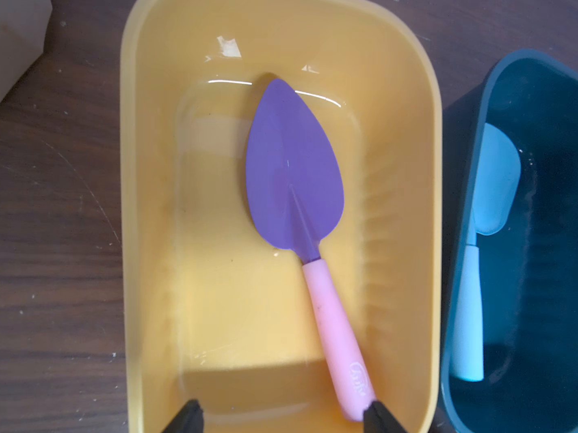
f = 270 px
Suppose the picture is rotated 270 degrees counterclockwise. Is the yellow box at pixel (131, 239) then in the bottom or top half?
top
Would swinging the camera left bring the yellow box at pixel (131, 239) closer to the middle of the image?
yes
